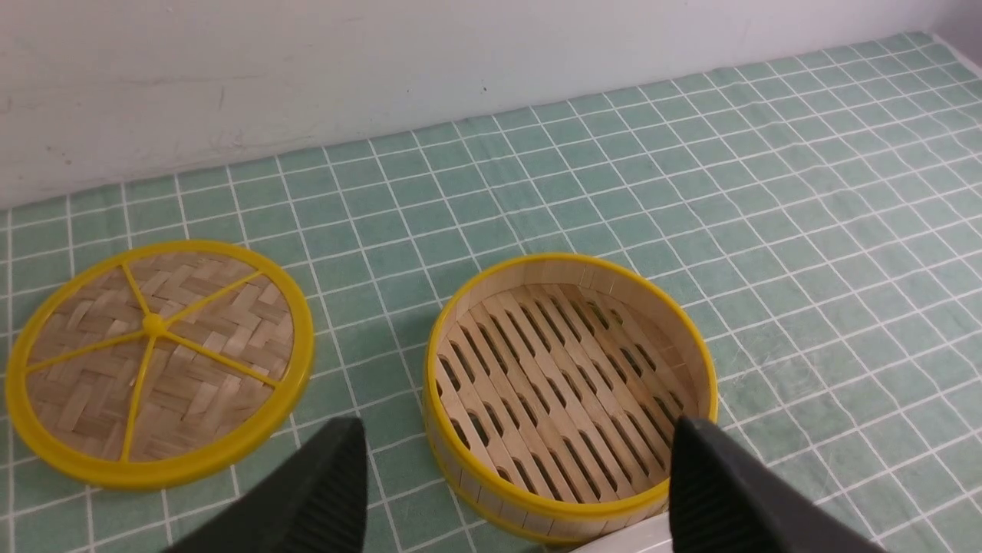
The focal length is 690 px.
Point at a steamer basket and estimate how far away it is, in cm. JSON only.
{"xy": [568, 265], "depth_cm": 59.0}
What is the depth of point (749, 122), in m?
0.86
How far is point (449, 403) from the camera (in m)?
0.53
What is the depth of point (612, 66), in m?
0.83
